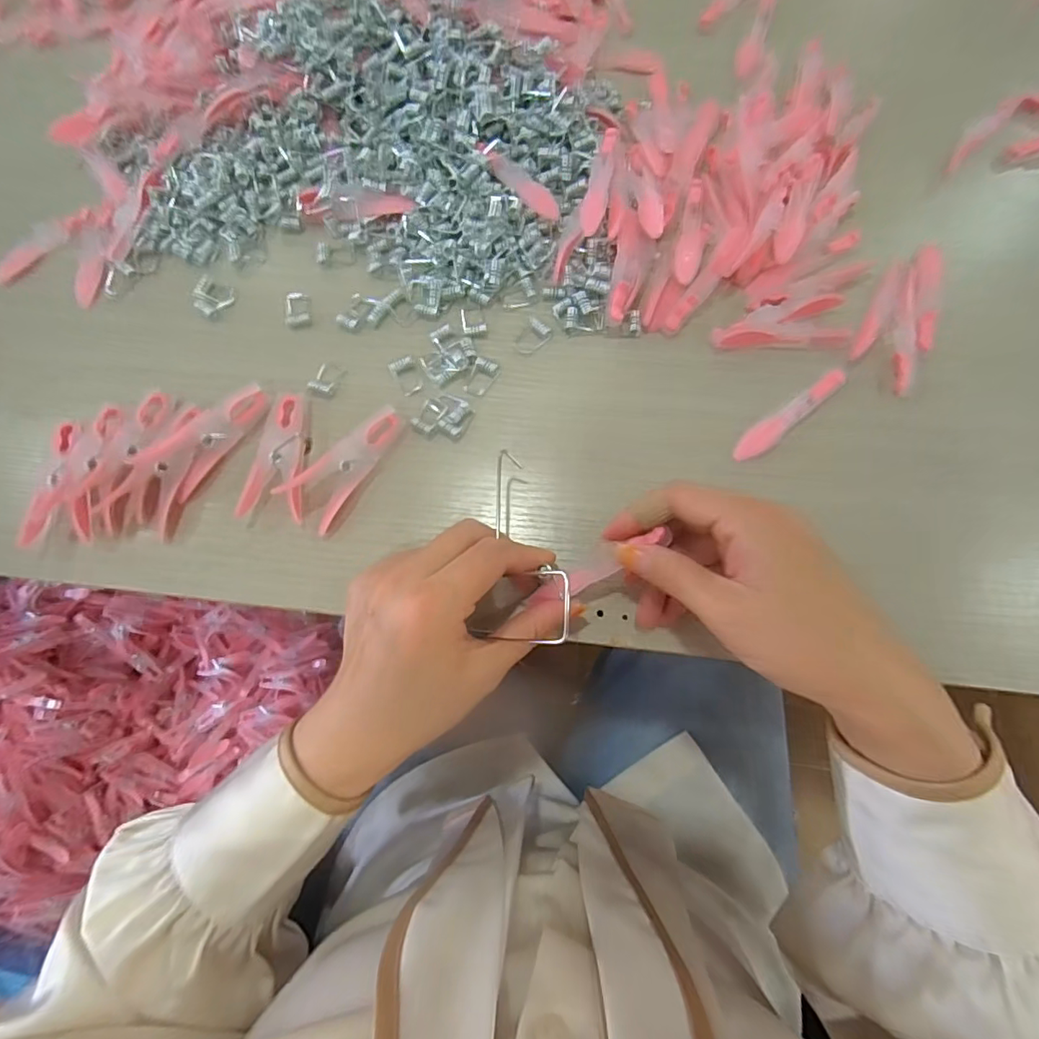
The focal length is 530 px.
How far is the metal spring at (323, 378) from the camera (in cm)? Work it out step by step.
Endpoints: (331, 365), (316, 396)
Real size ~ 2.1 cm
Size in the image = sqrt((331 - 316)**2 + (396 - 365)**2) = 34 px
Distance = focal length * real size / size in the image = 530 * 2.1 / 34 = 32.7 cm
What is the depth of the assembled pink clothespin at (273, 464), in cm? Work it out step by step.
Endpoints: (306, 398), (291, 512)
Real size ~ 6.6 cm
Size in the image = sqrt((306 - 291)**2 + (512 - 398)**2) = 115 px
Distance = focal length * real size / size in the image = 530 * 6.6 / 115 = 30.4 cm
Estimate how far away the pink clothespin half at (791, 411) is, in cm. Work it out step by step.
Endpoints: (733, 459), (847, 373)
Real size ~ 8.1 cm
Size in the image = sqrt((847 - 733)**2 + (459 - 373)**2) = 143 px
Distance = focal length * real size / size in the image = 530 * 8.1 / 143 = 30.0 cm
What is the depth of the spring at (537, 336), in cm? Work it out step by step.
Endpoints: (542, 321), (521, 355)
Real size ~ 2.4 cm
Size in the image = sqrt((542 - 521)**2 + (355 - 321)**2) = 40 px
Distance = focal length * real size / size in the image = 530 * 2.4 / 40 = 31.8 cm
